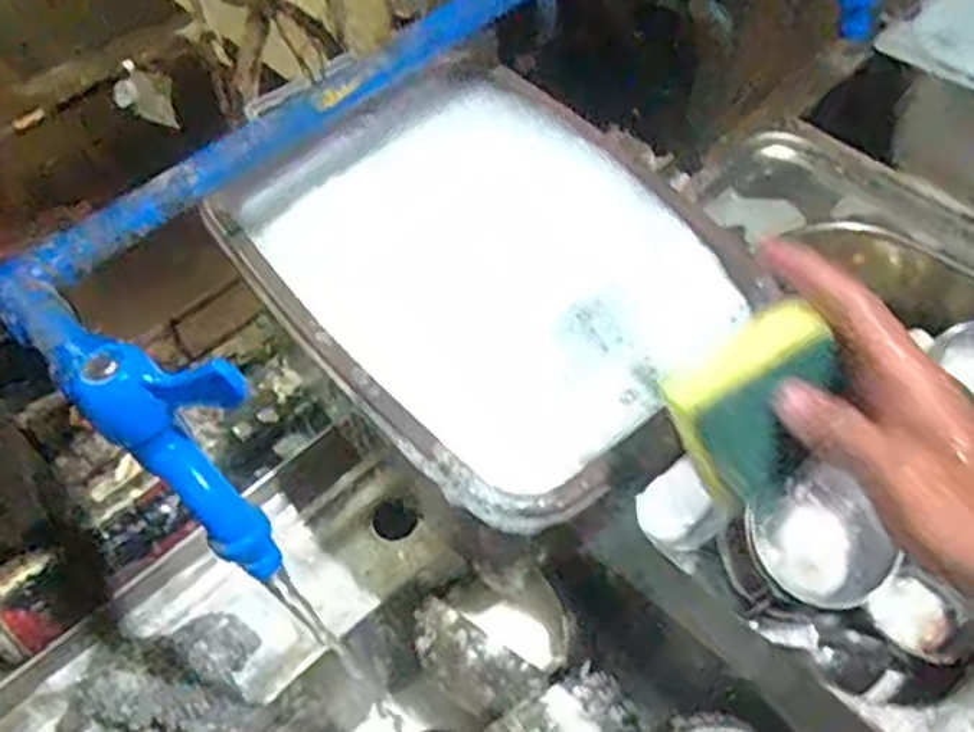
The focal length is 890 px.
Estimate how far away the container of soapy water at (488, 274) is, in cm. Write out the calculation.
Edges: (267, 167), (599, 498)
Actual size ≈ 29.5 cm
Apparent size = √((599 − 267)² + (498 − 167)²) = 469 px
Distance = focal length × actual size / apparent size = 890 × 29.5 / 469 = 56.0 cm
